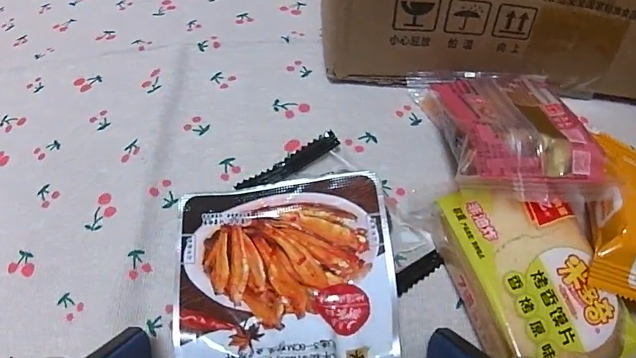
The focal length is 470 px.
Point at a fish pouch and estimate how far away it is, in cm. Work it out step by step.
Location: (286, 312)
Endpoints: (173, 325), (396, 321)
Size in pixels = sqrt((396 - 173)^2 + (325 - 321)^2) = 223 px
Physical size ≈ 7.7 cm
Distance from the camera = focal length * physical size / size in pixels = 470 * 7.7 / 223 = 16.2 cm
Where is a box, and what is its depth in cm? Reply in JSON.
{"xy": [617, 23], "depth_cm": 17.8}
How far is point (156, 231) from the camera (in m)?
0.182
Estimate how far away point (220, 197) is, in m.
0.188
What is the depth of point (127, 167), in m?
0.200
